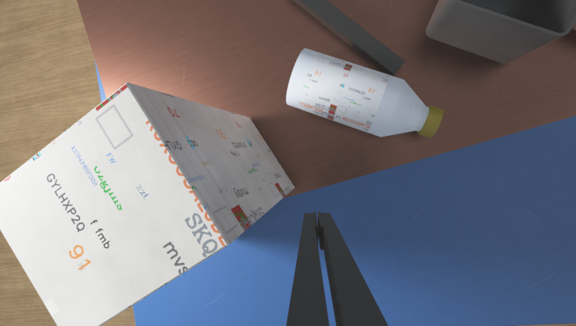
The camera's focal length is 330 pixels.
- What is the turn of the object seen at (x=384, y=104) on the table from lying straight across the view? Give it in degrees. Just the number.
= 20
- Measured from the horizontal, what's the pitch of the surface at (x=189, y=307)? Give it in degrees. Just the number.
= 0
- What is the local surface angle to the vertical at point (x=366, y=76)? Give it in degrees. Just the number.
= 53
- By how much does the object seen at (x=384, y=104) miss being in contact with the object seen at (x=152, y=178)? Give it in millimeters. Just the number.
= 48
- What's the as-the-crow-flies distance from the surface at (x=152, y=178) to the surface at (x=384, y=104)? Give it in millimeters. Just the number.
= 220
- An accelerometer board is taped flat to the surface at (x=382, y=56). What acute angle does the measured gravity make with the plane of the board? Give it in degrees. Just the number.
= 90
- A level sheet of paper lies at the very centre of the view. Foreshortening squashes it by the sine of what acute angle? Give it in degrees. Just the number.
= 80
